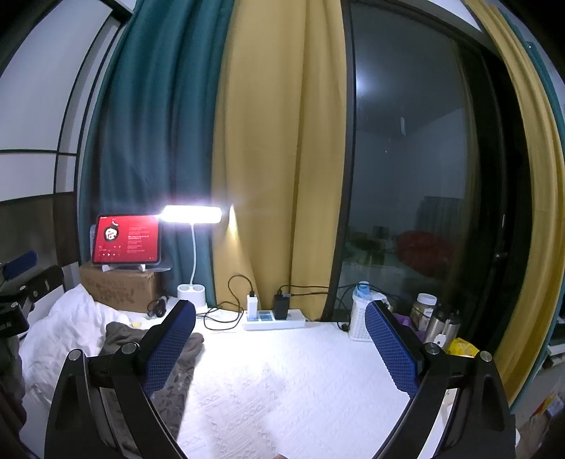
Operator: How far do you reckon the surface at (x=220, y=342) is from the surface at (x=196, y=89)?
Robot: 27.6 inches
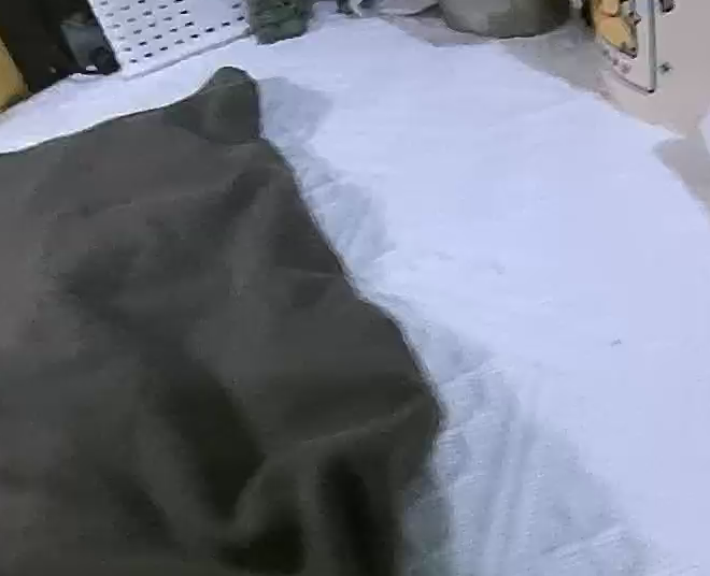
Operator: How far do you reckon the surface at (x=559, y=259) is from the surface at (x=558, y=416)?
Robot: 2.2 inches
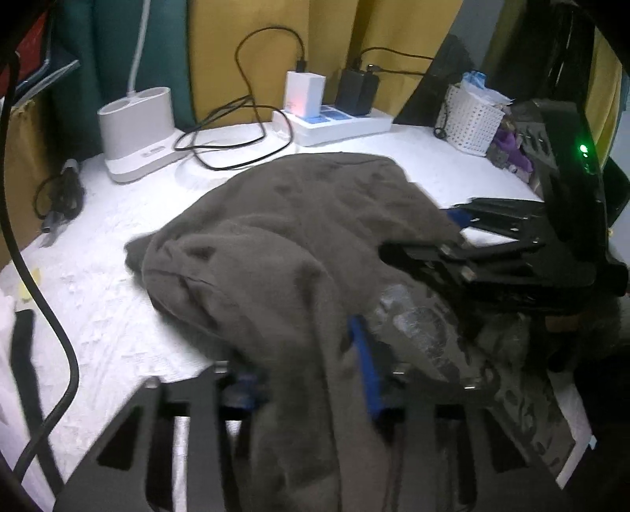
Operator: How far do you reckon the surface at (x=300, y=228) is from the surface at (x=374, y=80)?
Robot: 10.2 inches
